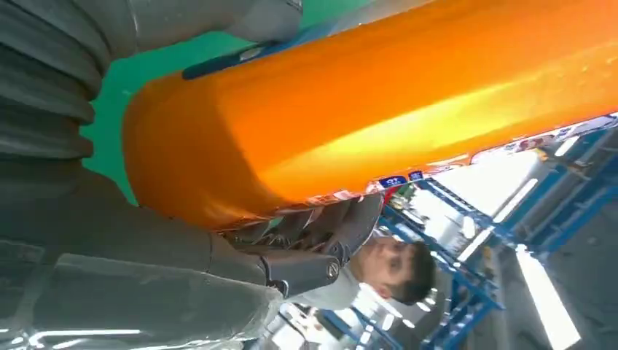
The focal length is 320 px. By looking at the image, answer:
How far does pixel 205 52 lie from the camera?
10.90 inches
